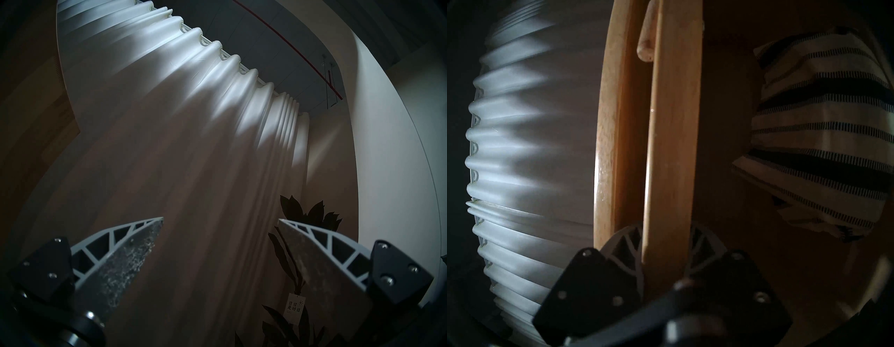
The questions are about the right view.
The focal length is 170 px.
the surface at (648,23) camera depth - 64 millimetres
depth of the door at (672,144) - 63 millimetres
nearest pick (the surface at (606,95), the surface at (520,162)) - the surface at (606,95)
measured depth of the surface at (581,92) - 928 millimetres
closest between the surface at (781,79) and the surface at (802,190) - the surface at (802,190)
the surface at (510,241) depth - 1014 millimetres
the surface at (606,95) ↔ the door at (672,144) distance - 56 millimetres
